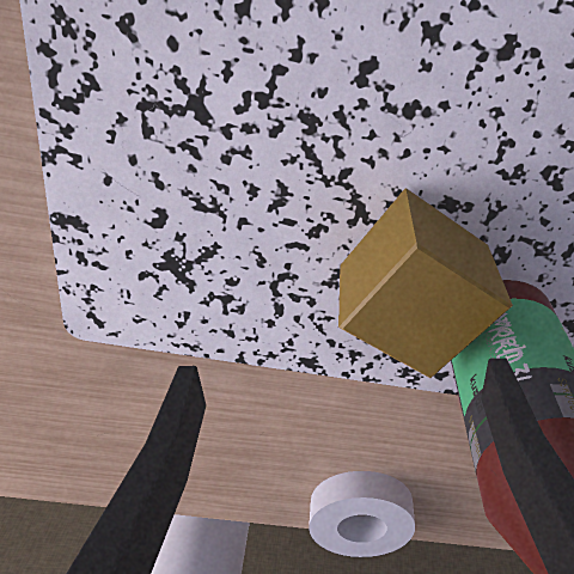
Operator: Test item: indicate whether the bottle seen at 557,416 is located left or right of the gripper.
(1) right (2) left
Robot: (1)
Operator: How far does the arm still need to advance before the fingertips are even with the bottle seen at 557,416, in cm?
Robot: 1.1cm
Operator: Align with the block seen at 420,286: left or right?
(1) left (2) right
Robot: (2)
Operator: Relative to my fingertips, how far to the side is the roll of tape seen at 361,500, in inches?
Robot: Right by 0.5in
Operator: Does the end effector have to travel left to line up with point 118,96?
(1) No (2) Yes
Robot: (2)
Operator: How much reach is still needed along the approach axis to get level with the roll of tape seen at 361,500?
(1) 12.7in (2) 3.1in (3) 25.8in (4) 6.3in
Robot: (2)
